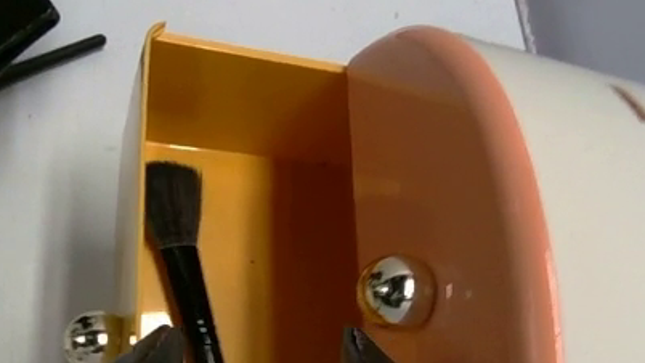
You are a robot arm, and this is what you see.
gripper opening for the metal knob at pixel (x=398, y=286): 2 cm
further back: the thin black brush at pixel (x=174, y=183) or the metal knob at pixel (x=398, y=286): the thin black brush
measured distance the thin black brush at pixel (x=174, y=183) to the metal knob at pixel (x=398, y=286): 13 cm
